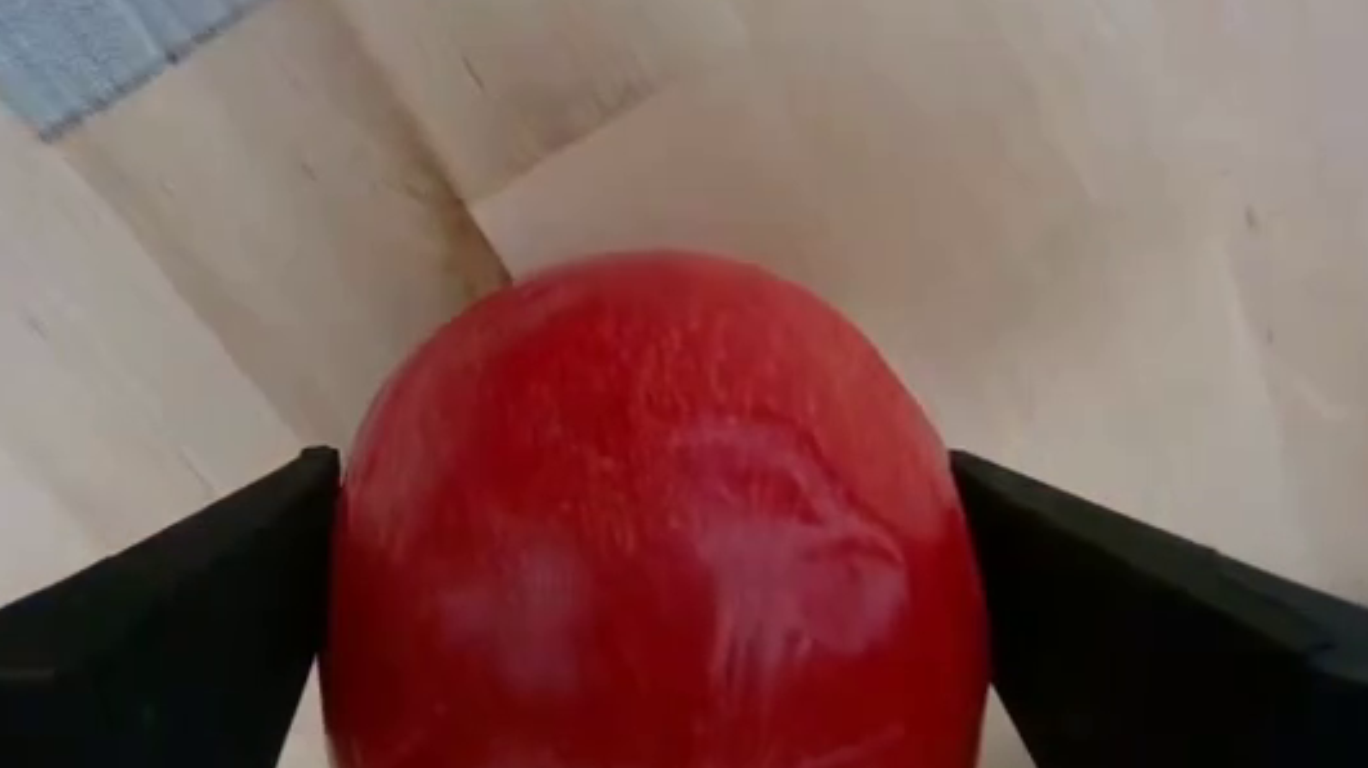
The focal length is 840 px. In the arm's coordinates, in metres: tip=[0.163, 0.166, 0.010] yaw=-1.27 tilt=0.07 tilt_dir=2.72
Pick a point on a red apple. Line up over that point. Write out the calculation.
Red apple: pixel (650, 524)
Going straight down, the gripper lands at: (653, 480)
Gap right in the image ≈ -0.002 m
Gap up in the image ≈ 0.016 m (measured in the arm's xy plane; from this camera angle, the point appears below the landing spot)
Image right, in the arm's axes = (cos(yaw), sin(yaw)) = (cos(-1.27), sin(-1.27)) = (0.296, -0.955)
Image up, in the arm's axes = (-sin(yaw), cos(yaw)) = (0.955, 0.296)
Move = gap right · image right + gap up · image up = -0.002 · (0.296, -0.955) + 0.016 · (0.955, 0.296) = (0.015, 0.007) m
Target = tip + move = (0.163, 0.166) + (0.015, 0.007) = (0.178, 0.173) m
Length of the move = √(0.015² + 0.007²) = 0.017 m
Already lined up (within 0.02 m)? 0.017 < 0.02, so yes
